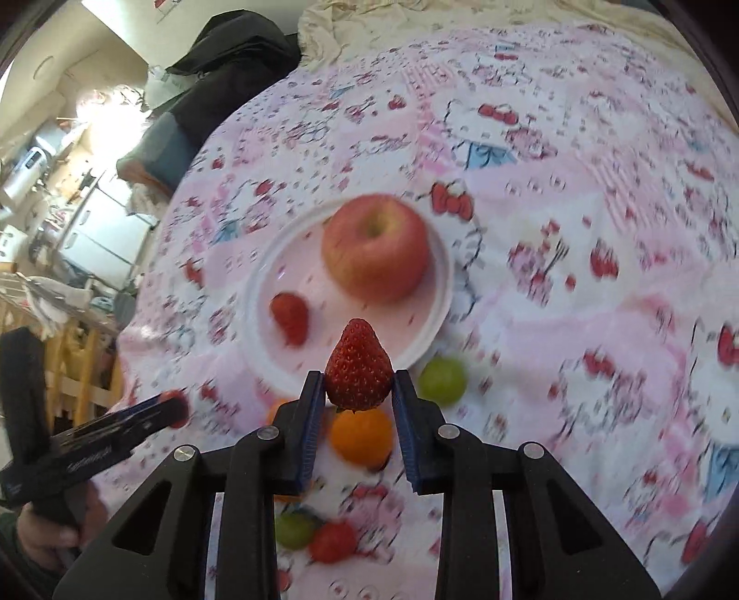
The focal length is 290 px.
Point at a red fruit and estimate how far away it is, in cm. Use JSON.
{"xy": [288, 309], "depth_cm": 23.7}
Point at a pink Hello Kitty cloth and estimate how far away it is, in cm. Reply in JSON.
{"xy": [571, 169], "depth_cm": 18.0}
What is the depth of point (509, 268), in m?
0.19
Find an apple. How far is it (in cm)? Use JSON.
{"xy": [375, 238], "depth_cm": 18.8}
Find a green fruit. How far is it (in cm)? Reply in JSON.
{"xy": [442, 382], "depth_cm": 16.7}
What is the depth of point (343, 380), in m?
0.11
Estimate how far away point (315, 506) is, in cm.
17.0
